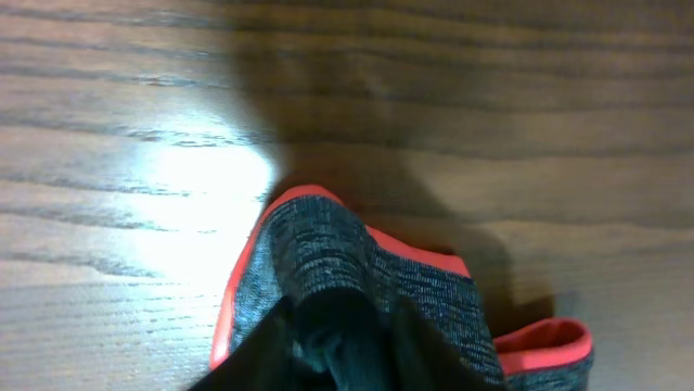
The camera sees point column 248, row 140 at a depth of eleven centimetres.
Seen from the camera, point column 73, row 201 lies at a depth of eleven centimetres.
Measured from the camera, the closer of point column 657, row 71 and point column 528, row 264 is point column 657, row 71.
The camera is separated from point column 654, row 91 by twelve centimetres.
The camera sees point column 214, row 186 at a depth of eleven centimetres.
